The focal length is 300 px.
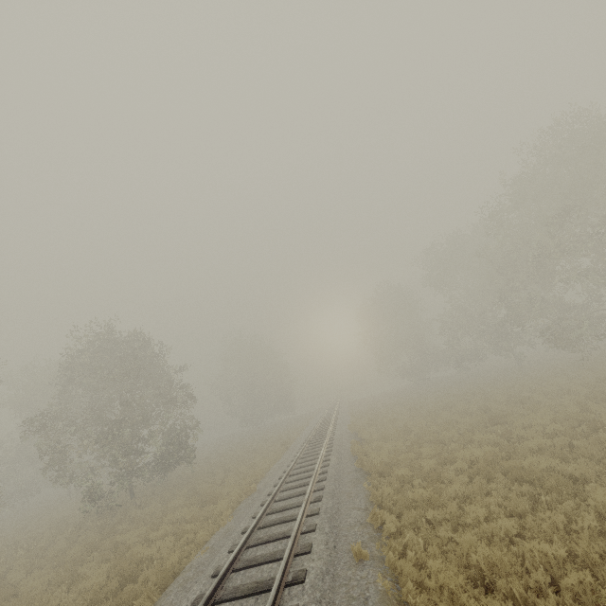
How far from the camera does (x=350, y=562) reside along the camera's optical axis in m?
6.59

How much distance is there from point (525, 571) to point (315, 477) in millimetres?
8824

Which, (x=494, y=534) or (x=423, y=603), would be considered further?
(x=494, y=534)

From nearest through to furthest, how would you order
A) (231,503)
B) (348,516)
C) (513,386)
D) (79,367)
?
1. (348,516)
2. (231,503)
3. (79,367)
4. (513,386)

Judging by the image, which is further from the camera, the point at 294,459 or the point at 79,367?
the point at 79,367

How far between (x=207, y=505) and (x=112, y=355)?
13.9 m

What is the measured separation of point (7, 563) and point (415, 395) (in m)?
35.0

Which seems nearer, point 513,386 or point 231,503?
point 231,503

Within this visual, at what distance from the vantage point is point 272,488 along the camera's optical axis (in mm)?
13445

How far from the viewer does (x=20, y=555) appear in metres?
15.1

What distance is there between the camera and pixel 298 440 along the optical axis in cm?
2614

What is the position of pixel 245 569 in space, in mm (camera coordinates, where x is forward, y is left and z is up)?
(7230, 1367, -6361)

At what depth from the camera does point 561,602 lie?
15.5 ft

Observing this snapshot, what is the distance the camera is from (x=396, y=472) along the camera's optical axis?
11.1 metres

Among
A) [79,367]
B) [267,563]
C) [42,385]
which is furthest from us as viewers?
[42,385]

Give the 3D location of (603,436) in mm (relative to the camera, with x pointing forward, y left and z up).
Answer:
(9852, -9775, -4325)

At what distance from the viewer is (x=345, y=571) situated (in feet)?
20.8

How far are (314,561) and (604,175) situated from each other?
94.6 feet

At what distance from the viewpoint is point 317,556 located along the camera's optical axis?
6.94m

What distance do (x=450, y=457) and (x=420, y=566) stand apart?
6.18 meters

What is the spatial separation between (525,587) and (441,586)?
1.46m

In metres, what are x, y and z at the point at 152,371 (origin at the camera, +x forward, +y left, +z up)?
(23.64, 11.71, -5.36)
